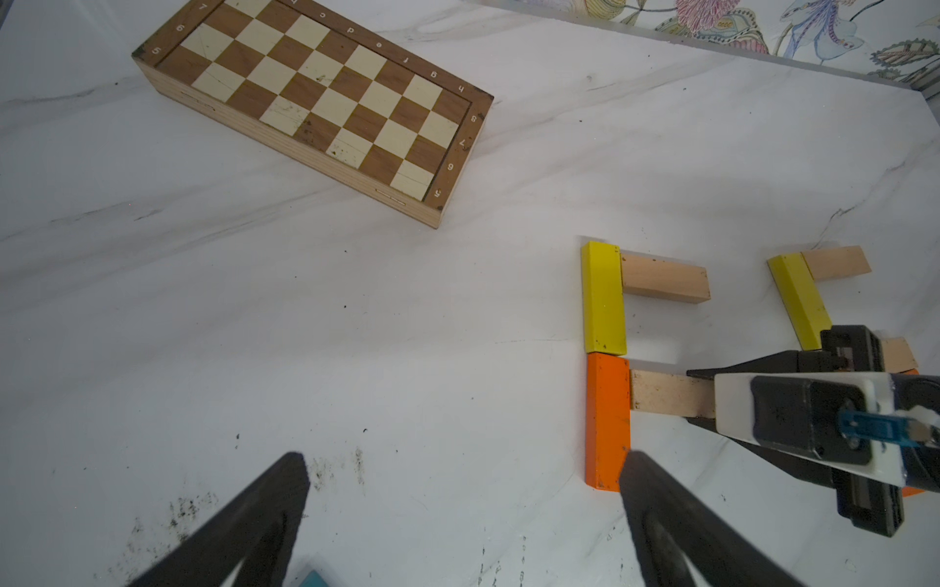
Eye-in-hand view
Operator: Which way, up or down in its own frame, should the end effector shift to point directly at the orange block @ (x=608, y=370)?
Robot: Shift down.
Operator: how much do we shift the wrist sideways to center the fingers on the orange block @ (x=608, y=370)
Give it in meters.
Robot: 0.110 meters right, roughly.
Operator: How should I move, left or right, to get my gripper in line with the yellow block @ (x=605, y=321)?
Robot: Right, as far as I can tell.
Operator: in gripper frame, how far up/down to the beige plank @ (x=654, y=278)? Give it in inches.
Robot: It's 1.4 inches down.
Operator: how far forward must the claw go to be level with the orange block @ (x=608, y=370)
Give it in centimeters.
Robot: Still 13.7 centimeters.
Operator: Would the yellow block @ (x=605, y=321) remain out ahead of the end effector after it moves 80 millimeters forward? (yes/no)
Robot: yes
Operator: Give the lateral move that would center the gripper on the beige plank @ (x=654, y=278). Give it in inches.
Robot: Around 6.5 inches right.
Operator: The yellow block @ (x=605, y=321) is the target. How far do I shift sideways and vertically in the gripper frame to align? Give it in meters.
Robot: It's 0.112 meters right and 0.055 meters down.
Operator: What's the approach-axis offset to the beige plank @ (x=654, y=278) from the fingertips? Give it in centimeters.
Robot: Still 19.7 centimeters.
